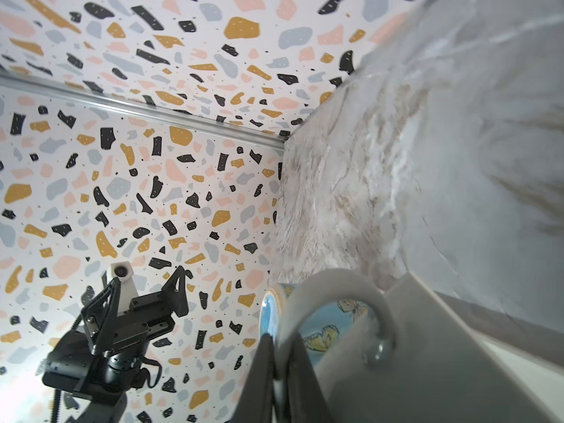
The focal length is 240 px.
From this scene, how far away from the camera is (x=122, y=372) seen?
14.93 inches

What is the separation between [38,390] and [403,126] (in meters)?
0.988

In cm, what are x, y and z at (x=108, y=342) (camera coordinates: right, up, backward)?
(-23.2, -16.4, -31.8)

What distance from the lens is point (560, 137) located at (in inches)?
5.48

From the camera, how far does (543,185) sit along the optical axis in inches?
5.66

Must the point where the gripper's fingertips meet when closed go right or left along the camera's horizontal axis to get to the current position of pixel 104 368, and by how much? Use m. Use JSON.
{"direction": "left", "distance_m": 0.279}

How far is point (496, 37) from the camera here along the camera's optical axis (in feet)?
0.591

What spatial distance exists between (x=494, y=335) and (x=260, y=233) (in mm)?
637

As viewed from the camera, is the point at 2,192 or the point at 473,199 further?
the point at 2,192

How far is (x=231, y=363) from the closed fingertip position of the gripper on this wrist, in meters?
0.760

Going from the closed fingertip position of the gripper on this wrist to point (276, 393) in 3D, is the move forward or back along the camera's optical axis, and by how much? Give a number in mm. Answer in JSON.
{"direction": "back", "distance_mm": 18}

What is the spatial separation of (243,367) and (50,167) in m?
0.751

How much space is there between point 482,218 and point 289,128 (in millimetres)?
578

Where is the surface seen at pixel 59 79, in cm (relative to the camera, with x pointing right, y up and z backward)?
(-54.2, 30.1, -57.3)

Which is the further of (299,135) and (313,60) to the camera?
(299,135)

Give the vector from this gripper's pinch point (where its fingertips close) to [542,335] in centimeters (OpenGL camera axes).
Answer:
(14.9, -1.6, -4.1)

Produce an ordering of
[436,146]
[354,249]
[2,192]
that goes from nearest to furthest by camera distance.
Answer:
[436,146] → [354,249] → [2,192]

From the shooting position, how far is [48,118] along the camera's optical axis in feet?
1.998

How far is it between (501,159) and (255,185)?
63.8cm

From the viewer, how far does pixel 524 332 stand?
14.3cm

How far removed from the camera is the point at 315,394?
0.064 m

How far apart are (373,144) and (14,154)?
0.846 metres

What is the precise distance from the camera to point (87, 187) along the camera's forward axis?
639 millimetres

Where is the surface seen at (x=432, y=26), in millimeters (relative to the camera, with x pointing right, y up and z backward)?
(152, 175, -240)

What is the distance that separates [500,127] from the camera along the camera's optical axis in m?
0.170

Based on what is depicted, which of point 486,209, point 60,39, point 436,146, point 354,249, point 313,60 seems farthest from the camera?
point 60,39
